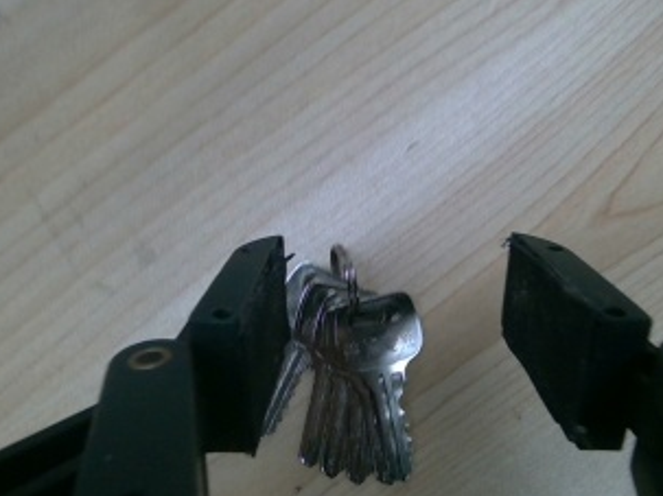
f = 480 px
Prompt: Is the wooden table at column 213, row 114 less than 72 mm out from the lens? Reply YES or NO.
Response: NO

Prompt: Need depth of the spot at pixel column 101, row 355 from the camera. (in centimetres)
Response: approximately 14.4 cm

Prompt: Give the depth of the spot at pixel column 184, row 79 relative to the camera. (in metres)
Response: approximately 0.148 m

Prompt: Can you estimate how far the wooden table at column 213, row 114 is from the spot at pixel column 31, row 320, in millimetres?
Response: approximately 84 mm

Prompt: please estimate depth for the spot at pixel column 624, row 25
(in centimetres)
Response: approximately 13.4 cm

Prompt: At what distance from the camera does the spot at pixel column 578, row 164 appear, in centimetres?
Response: approximately 13.2 cm

